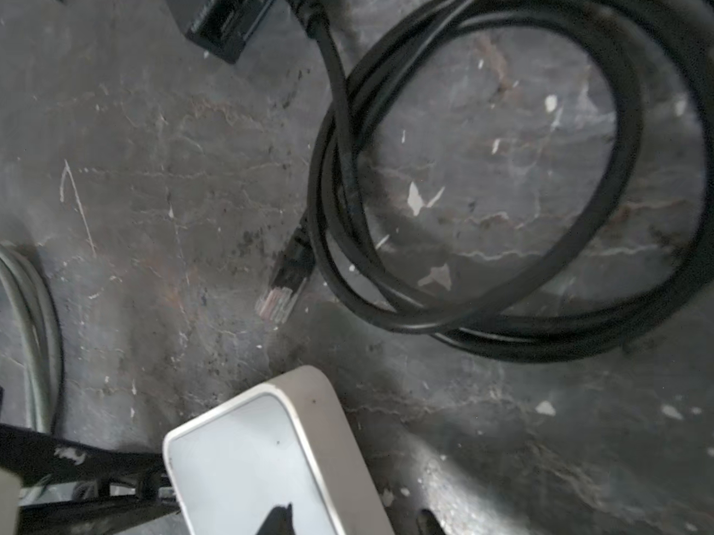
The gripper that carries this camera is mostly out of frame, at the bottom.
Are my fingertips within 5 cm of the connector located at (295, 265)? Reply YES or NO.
NO.
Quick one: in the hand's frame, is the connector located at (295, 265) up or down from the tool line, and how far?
Up: 4.3 cm.
